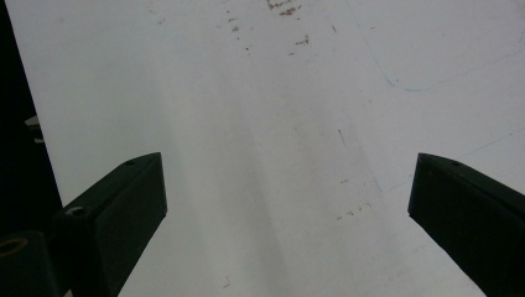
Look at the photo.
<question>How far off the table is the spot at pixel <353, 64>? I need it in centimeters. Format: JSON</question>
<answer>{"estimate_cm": 0.0}</answer>
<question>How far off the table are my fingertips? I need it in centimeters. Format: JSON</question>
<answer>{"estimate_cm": 11.8}</answer>
